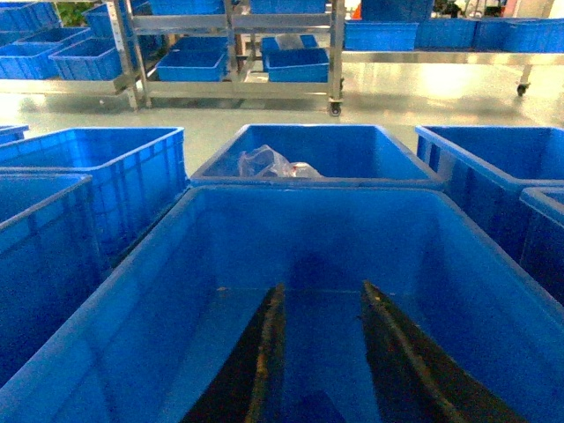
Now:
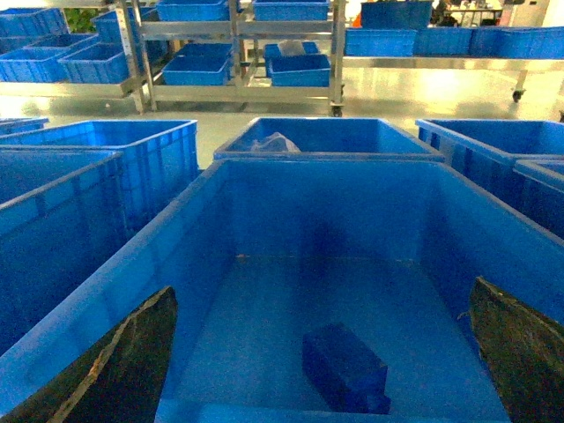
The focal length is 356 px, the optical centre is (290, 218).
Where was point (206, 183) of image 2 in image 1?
[175, 223]
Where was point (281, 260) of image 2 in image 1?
[265, 294]
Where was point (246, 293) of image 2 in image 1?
[224, 338]
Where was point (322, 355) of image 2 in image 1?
out of view
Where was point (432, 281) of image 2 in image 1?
[428, 322]
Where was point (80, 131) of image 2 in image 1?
[60, 141]
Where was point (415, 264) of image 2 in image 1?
[410, 300]
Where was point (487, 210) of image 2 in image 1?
[490, 264]
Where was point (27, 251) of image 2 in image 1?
out of view
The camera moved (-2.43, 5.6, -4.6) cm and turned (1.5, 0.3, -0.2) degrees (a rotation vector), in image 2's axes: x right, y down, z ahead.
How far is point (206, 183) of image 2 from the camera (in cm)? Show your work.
Match in image 1: (175, 223)
Lens distortion: small
With the camera's turn undone = (175, 223) rotated by (-1.5, -0.3, 0.2) degrees = (173, 232)
Shift in y = 232 − 183 = 49 px
Pixels from centre = 232 − 218 = 14 px
Depth = (focal length × move down − pixels from centre × move ahead) ÷ shift = (356 × 5.6 − 14 × (-4.6)) ÷ 49 = (1993.6 − (-64.4)) ÷ 49 = 2058 ÷ 49 = 42.0 cm
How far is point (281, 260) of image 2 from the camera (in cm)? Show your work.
Match in image 1: (265, 294)
Lens distortion: small
With the camera's turn undone = (265, 294) rotated by (-1.5, -0.3, 0.2) degrees = (263, 304)
Shift in y = 304 − 260 = 44 px
Pixels from centre = 304 − 218 = 86 px
Depth = (focal length × move down − pixels from centre × move ahead) ÷ shift = (356 × 5.6 − 86 × (-4.6)) ÷ 44 = (1993.6 − (-395.6)) ÷ 44 = 2389.2 ÷ 44 = 54.3 cm
